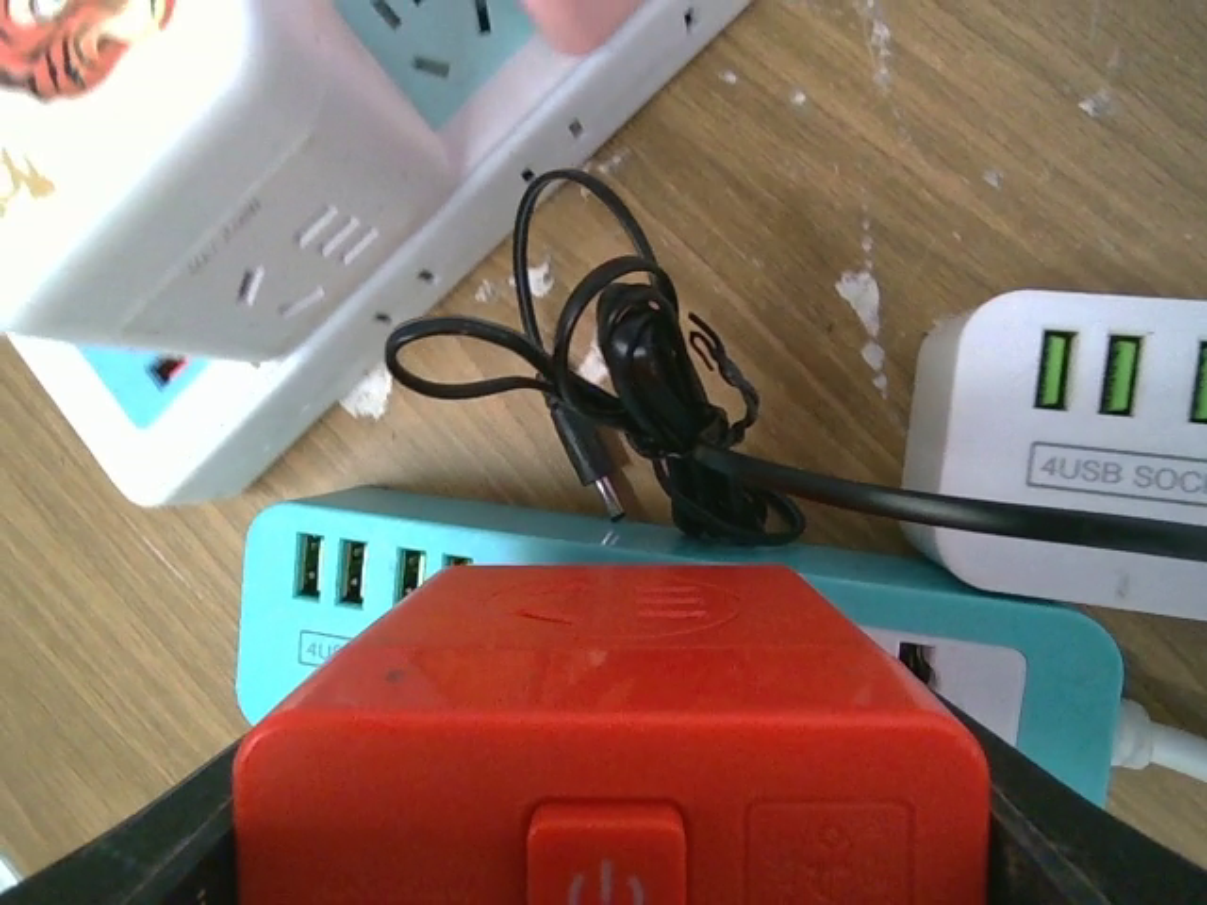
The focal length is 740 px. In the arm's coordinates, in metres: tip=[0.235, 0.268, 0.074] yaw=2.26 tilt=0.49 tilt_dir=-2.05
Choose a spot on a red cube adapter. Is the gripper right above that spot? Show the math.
Red cube adapter: pixel (555, 734)
Going straight down, the gripper lands at: (610, 708)
Offset right in the image ≈ 0.005 m, after correcting for the viewing angle (in raw pixels, the point is left of the landing spot)
Offset up in the image ≈ 0.012 m, after correcting for the viewing angle (in raw pixels, the point is below the landing spot)
Image right, in the arm's axes = (cos(yaw), sin(yaw)) = (cos(2.26), sin(2.26)) = (-0.636, 0.772)
Image up, in the arm's axes = (-sin(yaw), cos(yaw)) = (-0.772, -0.636)
Move = offset right * image right + offset up * image up = 0.005 * (-0.636, 0.772) + 0.012 * (-0.772, -0.636) = (-0.012, -0.004) m
Goal = tip + move = (0.235, 0.268) + (-0.012, -0.004) = (0.223, 0.264) m
Distance to move = sqrt((-0.012)^2 + (-0.004)^2) = 0.013 m
Lined up (within 0.02 m)? 0.013 < 0.02, so yes
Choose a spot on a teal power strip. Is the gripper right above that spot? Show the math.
Teal power strip: pixel (329, 560)
Going straight down, the gripper lands at: (610, 708)
Offset right in the image ≈ -0.064 m
Offset up in the image ≈ 0.012 m
Image right, in the arm's axes = (cos(yaw), sin(yaw)) = (cos(2.26), sin(2.26)) = (-0.636, 0.772)
Image up, in the arm's axes = (-sin(yaw), cos(yaw)) = (-0.772, -0.636)
Move = offset right * image right + offset up * image up = -0.064 * (-0.636, 0.772) + 0.012 * (-0.772, -0.636) = (0.031, -0.057) m
Goal = tip + move = (0.235, 0.268) + (0.031, -0.057) = (0.266, 0.211) m
Distance to move = sqrt(0.031^2 + (-0.057)^2) = 0.065 m
Lined up (within 0.02 m)? 0.065 >= 0.02, so no
